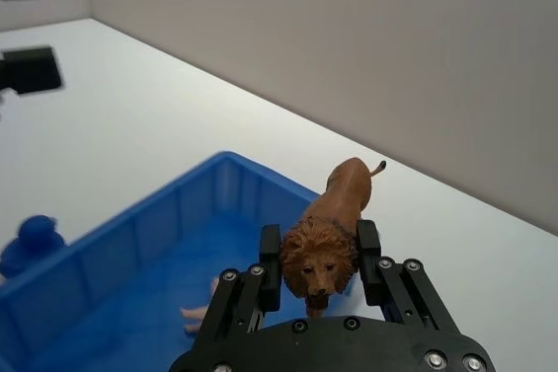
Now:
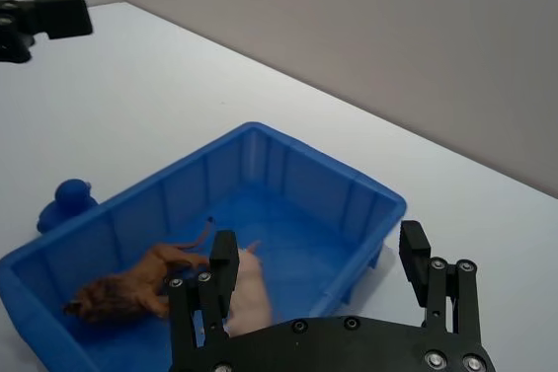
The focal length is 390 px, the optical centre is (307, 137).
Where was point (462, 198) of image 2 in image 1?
[433, 222]
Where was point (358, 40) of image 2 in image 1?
[331, 66]
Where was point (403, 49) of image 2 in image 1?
[374, 75]
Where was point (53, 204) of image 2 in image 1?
[16, 242]
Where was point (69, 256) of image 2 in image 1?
[33, 302]
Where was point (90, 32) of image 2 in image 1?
[59, 84]
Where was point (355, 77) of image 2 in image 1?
[327, 101]
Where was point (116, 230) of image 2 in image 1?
[84, 271]
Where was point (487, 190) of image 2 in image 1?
[457, 213]
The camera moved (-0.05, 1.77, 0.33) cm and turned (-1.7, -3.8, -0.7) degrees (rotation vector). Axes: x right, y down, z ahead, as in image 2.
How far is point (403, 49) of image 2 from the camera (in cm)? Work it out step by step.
In image 1: (374, 75)
Lens distortion: small
Without the rotation = (374, 75) rotated by (1.7, 3.8, 0.7) degrees = (402, 63)
Shift in y = 63 − 49 = 14 px
Pixels from centre = 63 − 137 = -74 px
Depth = (focal length × move down − pixels from centre × move ahead) ÷ shift = (390 × 1.77 − (-74) × 0.33) ÷ 14 = (690.3 − (-24.42)) ÷ 14 = 714.72 ÷ 14 = 51.1 cm
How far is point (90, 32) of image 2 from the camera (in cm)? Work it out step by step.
In image 1: (59, 84)
Lens distortion: small
Without the rotation = (59, 84) rotated by (1.7, 3.8, 0.7) degrees = (94, 72)
Shift in y = 72 − 32 = 40 px
Pixels from centre = 72 − 137 = -65 px
Depth = (focal length × move down − pixels from centre × move ahead) ÷ shift = (390 × 1.77 − (-65) × 0.33) ÷ 40 = (690.3 − (-21.45)) ÷ 40 = 711.75 ÷ 40 = 17.8 cm
